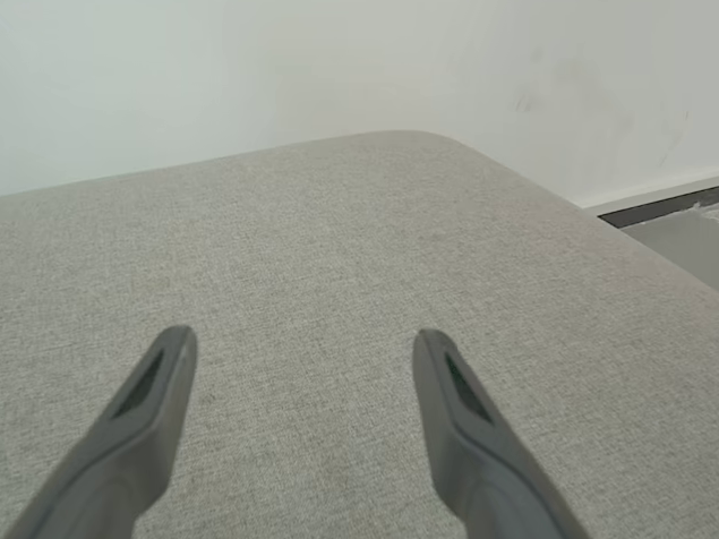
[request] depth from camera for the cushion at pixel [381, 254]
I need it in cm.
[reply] approx. 30.8 cm
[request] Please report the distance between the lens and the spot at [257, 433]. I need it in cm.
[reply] approx. 20.8 cm
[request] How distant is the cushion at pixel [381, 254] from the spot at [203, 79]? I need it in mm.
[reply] approx. 407 mm
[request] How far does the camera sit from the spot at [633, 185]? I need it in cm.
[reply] approx. 98.2 cm
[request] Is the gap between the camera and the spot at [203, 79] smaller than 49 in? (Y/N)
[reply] Y
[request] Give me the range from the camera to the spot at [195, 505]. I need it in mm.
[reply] approx. 185 mm
